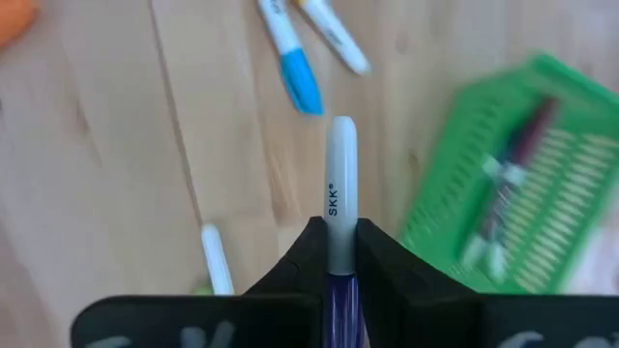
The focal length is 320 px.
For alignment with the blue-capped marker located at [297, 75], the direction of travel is left.
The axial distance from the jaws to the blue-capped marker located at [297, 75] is 8.5 cm.
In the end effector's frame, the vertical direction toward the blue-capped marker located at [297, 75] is up.
